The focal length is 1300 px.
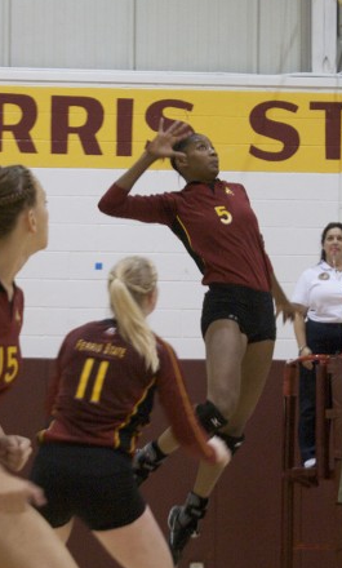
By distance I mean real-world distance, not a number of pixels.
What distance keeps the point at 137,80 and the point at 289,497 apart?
412cm

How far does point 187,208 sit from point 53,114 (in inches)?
187

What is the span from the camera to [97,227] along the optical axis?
11.7 metres

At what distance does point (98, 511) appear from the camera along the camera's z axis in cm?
467

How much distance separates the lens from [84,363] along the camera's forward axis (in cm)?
492

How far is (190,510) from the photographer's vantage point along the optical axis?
7.24 m

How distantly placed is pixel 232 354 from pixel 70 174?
4.98 m

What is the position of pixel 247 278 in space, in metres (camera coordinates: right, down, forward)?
(0.43, -0.03, 7.32)

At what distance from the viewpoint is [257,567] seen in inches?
439

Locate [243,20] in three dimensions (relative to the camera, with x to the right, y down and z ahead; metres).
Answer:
(0.68, -2.49, 12.38)

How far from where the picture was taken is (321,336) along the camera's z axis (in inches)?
422

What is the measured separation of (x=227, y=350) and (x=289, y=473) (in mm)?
3308

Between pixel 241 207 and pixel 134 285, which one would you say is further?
pixel 241 207

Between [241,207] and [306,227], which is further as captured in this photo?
[306,227]

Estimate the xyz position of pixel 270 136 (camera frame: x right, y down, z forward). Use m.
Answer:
(0.91, -1.35, 11.93)

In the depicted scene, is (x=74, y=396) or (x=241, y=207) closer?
(x=74, y=396)

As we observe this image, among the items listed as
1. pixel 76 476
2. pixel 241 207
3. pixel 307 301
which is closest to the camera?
pixel 76 476

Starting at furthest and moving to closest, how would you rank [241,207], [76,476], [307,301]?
[307,301]
[241,207]
[76,476]

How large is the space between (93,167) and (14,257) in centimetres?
801

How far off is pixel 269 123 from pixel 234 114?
33 cm

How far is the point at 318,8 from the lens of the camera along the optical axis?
12.3m

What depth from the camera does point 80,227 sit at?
11668 mm

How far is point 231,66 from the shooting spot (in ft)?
40.4
